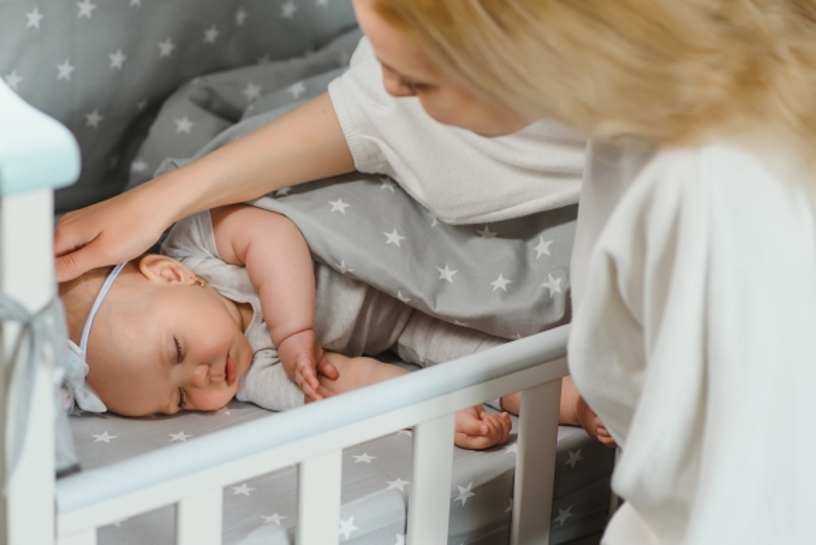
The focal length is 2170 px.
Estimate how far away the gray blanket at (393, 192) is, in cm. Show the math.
Endpoints: (269, 192), (567, 321)
Actual span ≈ 25.7 cm
Span in the image = √((567 - 269)² + (321 - 192)²) = 325 px
Depth = focal length · actual span / span in the image = 2170 · 25.7 / 325 = 171.6 cm
